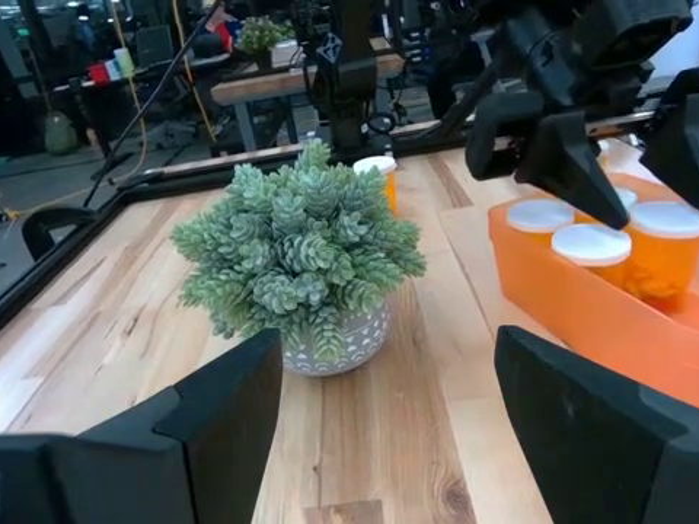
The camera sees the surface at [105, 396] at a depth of 348 millimetres.
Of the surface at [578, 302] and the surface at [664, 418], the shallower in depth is the surface at [664, 418].
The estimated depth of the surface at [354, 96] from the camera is 673 millimetres.
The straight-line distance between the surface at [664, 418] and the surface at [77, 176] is 4283 millimetres.
